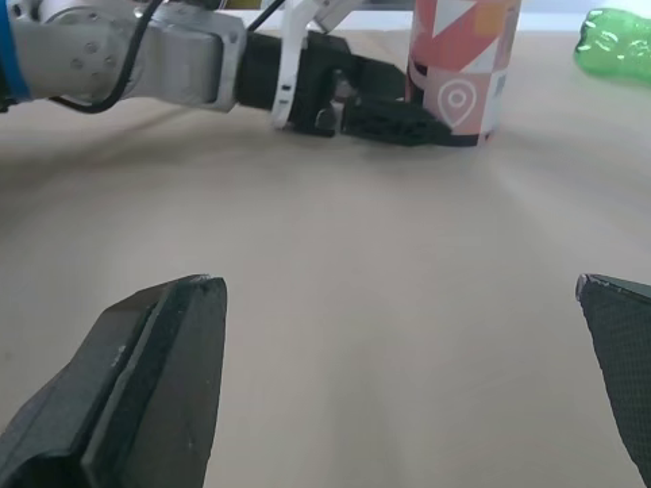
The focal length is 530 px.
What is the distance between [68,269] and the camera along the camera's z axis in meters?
0.240

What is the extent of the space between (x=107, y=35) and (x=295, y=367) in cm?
22.4

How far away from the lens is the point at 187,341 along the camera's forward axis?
76 mm

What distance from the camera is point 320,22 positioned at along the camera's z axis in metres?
0.327

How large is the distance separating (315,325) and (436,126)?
18.7 cm

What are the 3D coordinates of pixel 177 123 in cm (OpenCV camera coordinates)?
(-10.2, -8.3, 36.8)

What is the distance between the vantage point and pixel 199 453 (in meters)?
0.080

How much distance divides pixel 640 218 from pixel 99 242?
0.949 ft

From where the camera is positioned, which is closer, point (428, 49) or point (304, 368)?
point (304, 368)

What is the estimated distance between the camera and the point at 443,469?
0.162 meters

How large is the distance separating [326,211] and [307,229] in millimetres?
20

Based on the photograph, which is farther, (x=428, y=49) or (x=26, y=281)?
(x=428, y=49)

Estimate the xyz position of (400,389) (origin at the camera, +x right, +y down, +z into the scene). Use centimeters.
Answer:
(2.7, 5.2, 18.9)

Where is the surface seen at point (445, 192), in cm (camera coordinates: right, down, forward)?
(7.0, -3.0, 30.6)

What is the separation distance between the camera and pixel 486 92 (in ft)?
1.100

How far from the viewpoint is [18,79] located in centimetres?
29.6

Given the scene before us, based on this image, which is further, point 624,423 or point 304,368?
point 304,368

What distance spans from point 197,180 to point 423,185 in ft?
0.430

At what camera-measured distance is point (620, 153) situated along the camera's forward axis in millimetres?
361

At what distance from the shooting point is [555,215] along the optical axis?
290mm

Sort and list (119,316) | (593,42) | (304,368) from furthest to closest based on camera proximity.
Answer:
(593,42), (304,368), (119,316)

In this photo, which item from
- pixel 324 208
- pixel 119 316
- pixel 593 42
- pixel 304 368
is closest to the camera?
pixel 119 316

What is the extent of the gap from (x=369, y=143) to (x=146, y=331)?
11.88 inches
